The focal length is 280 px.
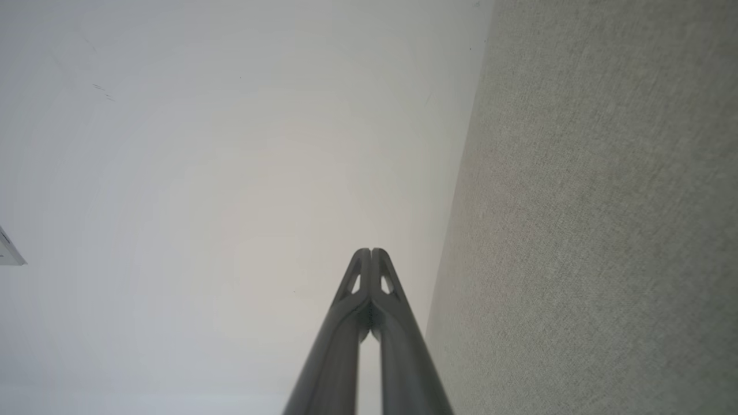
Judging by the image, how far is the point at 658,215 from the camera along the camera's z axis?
0.118 m

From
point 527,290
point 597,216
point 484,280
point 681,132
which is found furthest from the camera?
point 484,280

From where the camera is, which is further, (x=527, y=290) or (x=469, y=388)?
(x=469, y=388)

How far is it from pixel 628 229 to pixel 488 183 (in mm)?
157

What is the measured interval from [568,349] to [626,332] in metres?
0.047

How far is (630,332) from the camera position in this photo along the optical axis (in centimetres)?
13.0

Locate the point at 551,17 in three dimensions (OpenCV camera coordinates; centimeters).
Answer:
(12.6, -12.9, 18.9)

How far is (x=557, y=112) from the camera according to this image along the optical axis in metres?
0.181

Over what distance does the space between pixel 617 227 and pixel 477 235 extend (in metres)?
0.174

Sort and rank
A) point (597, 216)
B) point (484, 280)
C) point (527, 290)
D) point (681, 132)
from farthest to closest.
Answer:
1. point (484, 280)
2. point (527, 290)
3. point (597, 216)
4. point (681, 132)

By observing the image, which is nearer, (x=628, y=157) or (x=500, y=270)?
(x=628, y=157)

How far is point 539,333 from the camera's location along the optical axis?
0.647 ft

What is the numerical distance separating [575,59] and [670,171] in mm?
91

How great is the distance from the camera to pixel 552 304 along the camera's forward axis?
0.185 metres

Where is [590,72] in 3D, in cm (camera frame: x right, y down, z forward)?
(12.4, -7.4, 15.4)

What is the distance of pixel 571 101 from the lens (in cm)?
17.0

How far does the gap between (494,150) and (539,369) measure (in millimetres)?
185

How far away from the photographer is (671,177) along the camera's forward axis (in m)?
0.112

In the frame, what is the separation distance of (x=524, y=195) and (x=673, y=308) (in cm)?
11.9

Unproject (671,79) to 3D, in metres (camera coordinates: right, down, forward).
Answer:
(0.126, -0.052, 0.111)

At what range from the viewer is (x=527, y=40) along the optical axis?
0.718 ft

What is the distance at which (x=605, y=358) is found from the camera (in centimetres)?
14.4

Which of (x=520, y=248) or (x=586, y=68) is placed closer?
(x=586, y=68)
